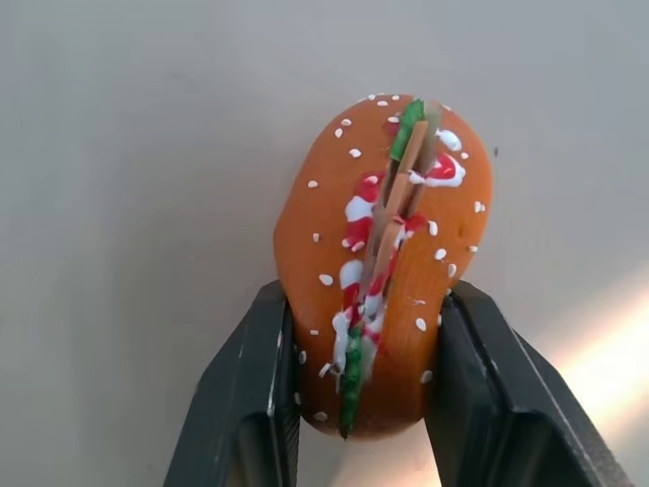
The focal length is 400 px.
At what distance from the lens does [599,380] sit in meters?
0.11

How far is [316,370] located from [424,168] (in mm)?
41

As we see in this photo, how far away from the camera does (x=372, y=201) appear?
7.1 centimetres

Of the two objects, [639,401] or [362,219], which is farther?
[639,401]

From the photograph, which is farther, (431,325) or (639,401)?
(639,401)

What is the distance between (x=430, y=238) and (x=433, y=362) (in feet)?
0.07

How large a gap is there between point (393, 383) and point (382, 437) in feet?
0.04

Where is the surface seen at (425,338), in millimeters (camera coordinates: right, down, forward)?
(18, 16, 67)

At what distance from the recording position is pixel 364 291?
0.220 ft

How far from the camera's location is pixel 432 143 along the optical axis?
7.7cm

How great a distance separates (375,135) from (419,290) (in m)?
0.03

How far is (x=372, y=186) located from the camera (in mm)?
73

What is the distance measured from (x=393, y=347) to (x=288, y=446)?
0.075 feet

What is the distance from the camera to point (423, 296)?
0.07 metres

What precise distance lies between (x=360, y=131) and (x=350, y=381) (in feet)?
0.16

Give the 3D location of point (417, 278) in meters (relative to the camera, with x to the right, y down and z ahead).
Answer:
(0.017, 0.006, 0.067)

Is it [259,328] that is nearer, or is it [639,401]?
[259,328]

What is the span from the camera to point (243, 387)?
0.06 meters

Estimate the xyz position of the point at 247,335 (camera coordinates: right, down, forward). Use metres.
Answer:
(-0.012, 0.015, 0.066)

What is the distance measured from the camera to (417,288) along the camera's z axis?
0.07 metres

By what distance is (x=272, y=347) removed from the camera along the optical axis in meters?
0.06
